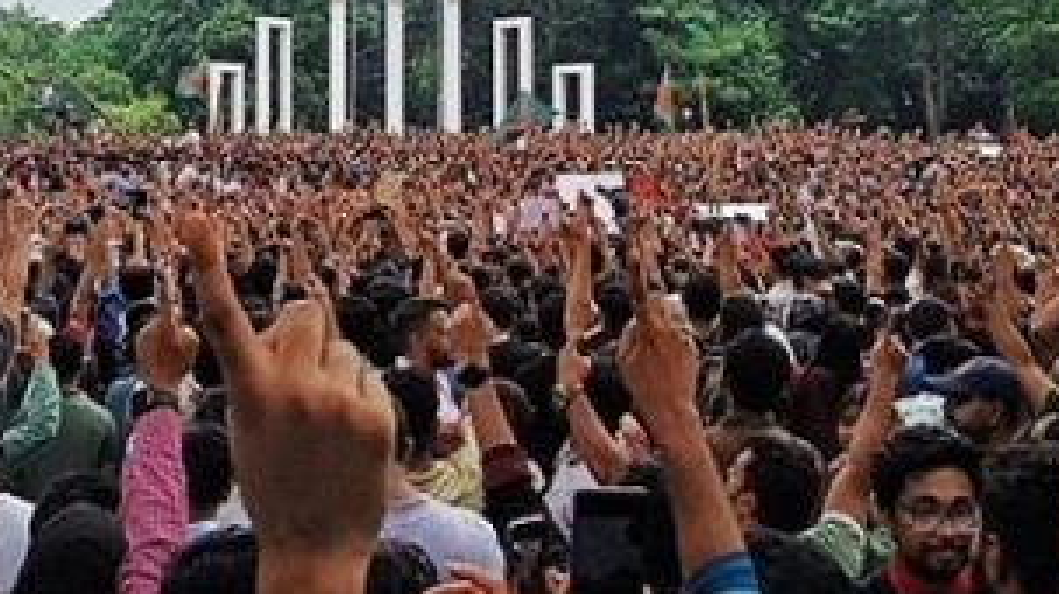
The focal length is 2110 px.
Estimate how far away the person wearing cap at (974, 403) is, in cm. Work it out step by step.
Endpoints: (967, 360), (1010, 442)
Physical size ≈ 23.8 cm
Size in the image = √((1010 - 967)² + (442 - 360)²) = 93 px
Distance = focal length · physical size / size in the image = 2110 · 23.8 / 93 = 540.0 cm
